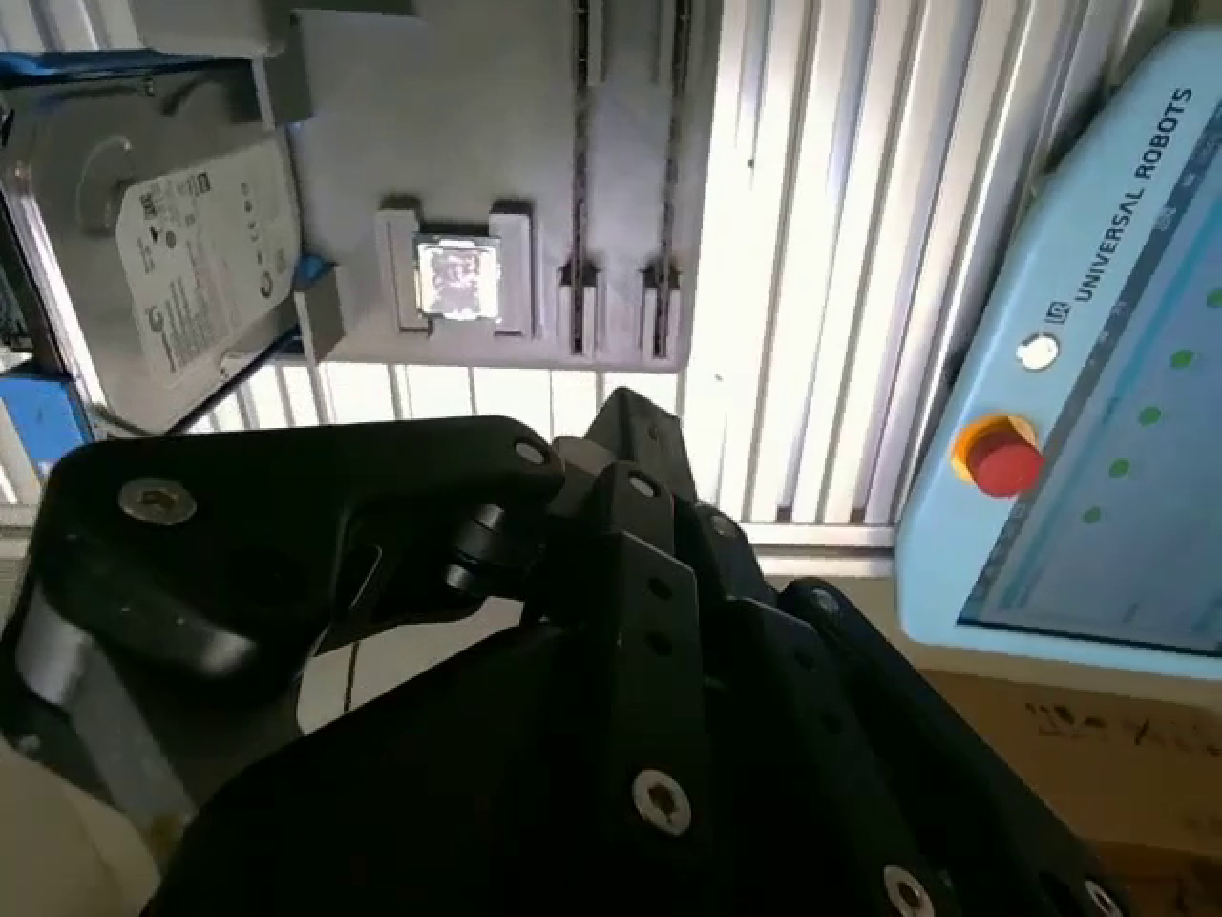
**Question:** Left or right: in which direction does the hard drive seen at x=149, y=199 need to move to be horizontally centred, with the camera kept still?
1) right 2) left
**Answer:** 1) right

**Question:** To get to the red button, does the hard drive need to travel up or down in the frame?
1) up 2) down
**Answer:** 2) down

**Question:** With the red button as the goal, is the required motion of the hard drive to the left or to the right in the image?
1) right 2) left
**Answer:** 1) right

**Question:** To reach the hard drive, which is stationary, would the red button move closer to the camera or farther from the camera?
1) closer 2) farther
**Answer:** 1) closer

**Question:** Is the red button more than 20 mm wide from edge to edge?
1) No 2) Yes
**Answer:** 2) Yes

